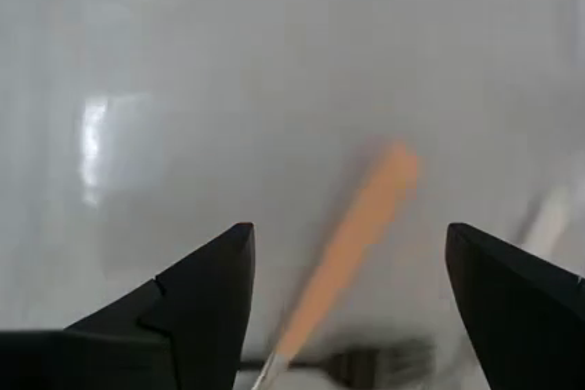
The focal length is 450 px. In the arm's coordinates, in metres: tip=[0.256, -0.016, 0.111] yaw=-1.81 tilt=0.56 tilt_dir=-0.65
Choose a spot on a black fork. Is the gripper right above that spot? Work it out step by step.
Black fork: at (364, 361)
Going straight down, the gripper lands at: (267, 240)
Offset right in the image ≈ 0.058 m
Offset up in the image ≈ -0.068 m
Image right, in the arm's axes = (cos(yaw), sin(yaw)) = (cos(-1.81), sin(-1.81)) = (-0.237, -0.972)
Image up, in the arm's axes = (-sin(yaw), cos(yaw)) = (0.972, -0.237)
Move = offset right × image right + offset up × image up = 0.058 × (-0.237, -0.972) + (-0.068) × (0.972, -0.237) = (-0.080, -0.040) m
Goal = tip + move = (0.256, -0.016) + (-0.080, -0.040) = (0.176, -0.056) m
Length of the move = √((-0.080)² + (-0.040)²) = 0.089 m
Lined up (within 0.02 m)? 0.089 ≥ 0.02, so no
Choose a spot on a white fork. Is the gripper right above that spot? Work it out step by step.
White fork: at (555, 211)
Going straight down, the gripper lands at: (267, 240)
Offset right in the image ≈ 0.192 m
Offset up in the image ≈ 0.019 m
Image right, in the arm's axes = (cos(yaw), sin(yaw)) = (cos(-1.81), sin(-1.81)) = (-0.237, -0.972)
Image up, in the arm's axes = (-sin(yaw), cos(yaw)) = (0.972, -0.237)
Move = offset right × image right + offset up × image up = 0.192 × (-0.237, -0.972) + 0.019 × (0.972, -0.237) = (-0.027, -0.191) m
Goal = tip + move = (0.256, -0.016) + (-0.027, -0.191) = (0.229, -0.207) m
Length of the move = √((-0.027)² + (-0.191)²) = 0.193 m
Lined up (within 0.02 m)? 0.193 ≥ 0.02, so no
